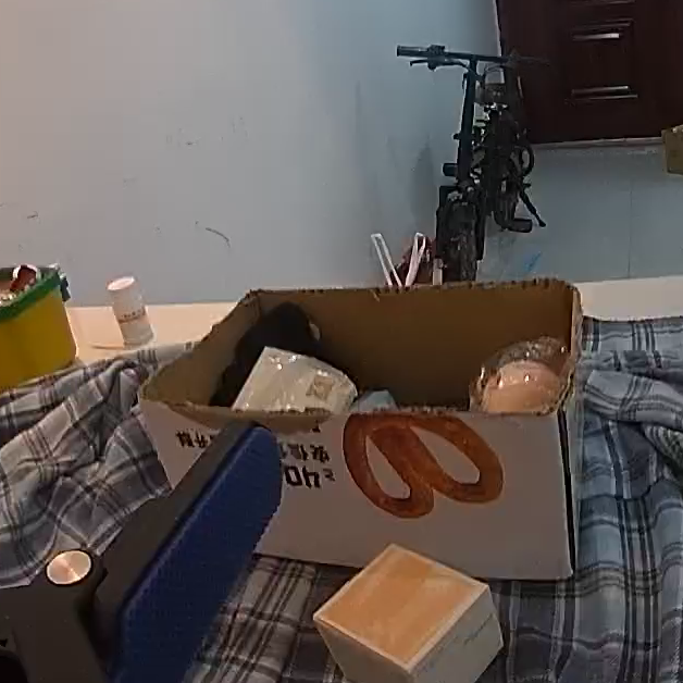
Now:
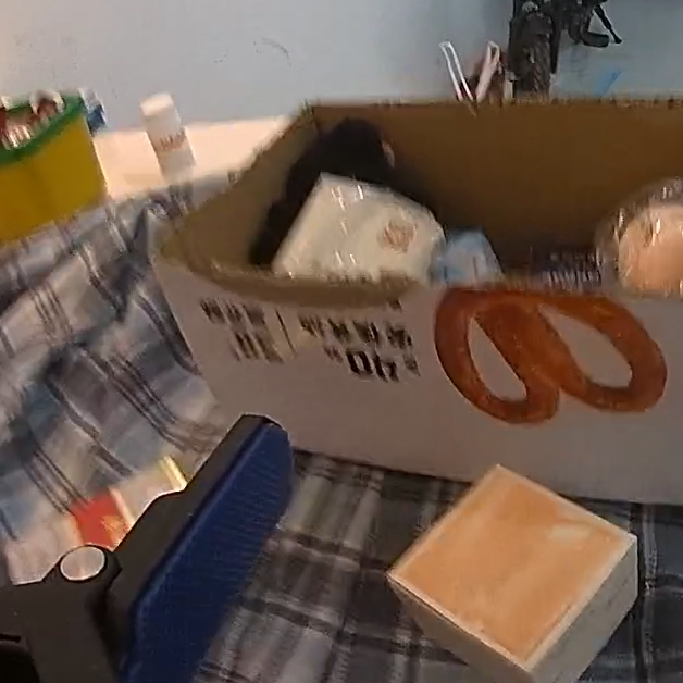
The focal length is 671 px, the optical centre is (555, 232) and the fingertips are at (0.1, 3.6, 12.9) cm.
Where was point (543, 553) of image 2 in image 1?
[420, 595]
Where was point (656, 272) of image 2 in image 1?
[502, 405]
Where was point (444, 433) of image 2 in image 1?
[356, 530]
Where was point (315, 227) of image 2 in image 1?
[260, 383]
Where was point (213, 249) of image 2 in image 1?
[183, 394]
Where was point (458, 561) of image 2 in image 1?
[361, 603]
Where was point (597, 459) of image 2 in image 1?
[463, 540]
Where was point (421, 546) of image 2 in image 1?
[336, 595]
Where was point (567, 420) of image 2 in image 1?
[439, 512]
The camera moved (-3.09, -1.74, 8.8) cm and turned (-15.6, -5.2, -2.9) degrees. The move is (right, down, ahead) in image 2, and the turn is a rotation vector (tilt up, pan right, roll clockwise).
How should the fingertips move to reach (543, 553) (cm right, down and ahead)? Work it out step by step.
Same point in image 1: (420, 595)
Lens distortion: too large to triangulate
Depth ≈ 16.7 cm
Right of the camera ≈ -0.3 cm
Down from the camera ≈ 8.7 cm
Offset = (right, down, depth) - fingertips = (-0.3, 8.7, 16.7) - (0.1, 3.6, 12.9) = (-0.4, 5.1, 3.8) cm
If I closed now, would that point be between the fingertips? no
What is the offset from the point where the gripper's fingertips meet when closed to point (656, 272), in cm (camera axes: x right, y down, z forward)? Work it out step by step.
Same point in image 1: (502, 405)
Lens distortion: small
With the camera's turn undone = (502, 405) rotated by (15.6, 5.2, 2.9) degrees = (560, 217)
Shift in x = 560 - 656 = -96 px
Pixels from centre = 560 - 555 = 5 px
Depth = (focal length × move right - pixels from centre × move ahead) / shift = (671 × (-3.09) - 5 × 8.8) / (-96) = (-2073.39 - 44) / (-96) = -2117.39 / (-96) = 22.1 cm
Right of the camera = (x - centre x) × depth / focal length = (656 - 555) × 22.1 / 671 = 3.3 cm
Down from the camera = (y - centre y) × depth / focal length = (272 - 232) × 22.1 / 671 = 1.3 cm
Offset = (right, down, depth) - fingertips = (3.3, 1.3, 22.1) - (0.1, 3.6, 12.9) = (3.2, -2.3, 9.2) cm
If I closed now, would that point be between the fingertips? no
